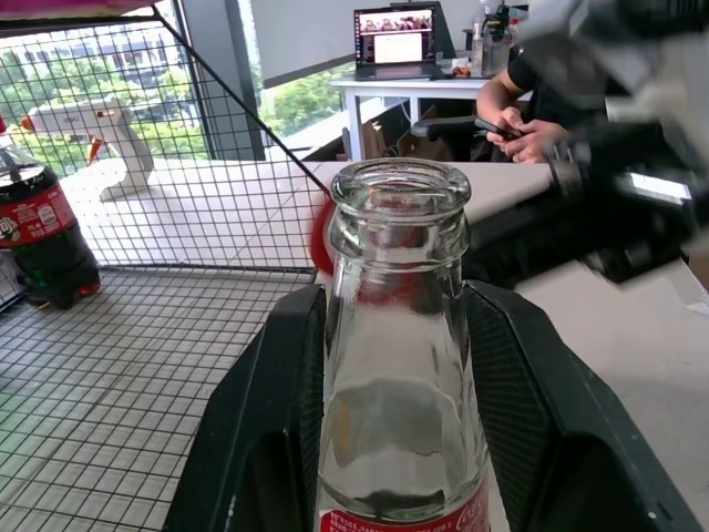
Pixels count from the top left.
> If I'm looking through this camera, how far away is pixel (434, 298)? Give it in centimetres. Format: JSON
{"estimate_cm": 8.7}
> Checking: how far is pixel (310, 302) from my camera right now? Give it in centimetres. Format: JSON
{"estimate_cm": 9.7}
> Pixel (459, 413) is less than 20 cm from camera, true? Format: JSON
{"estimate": true}
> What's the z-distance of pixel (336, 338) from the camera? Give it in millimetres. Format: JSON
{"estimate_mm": 98}
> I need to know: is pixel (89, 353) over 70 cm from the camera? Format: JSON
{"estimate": false}
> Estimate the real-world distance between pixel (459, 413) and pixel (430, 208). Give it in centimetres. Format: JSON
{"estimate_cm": 4.6}
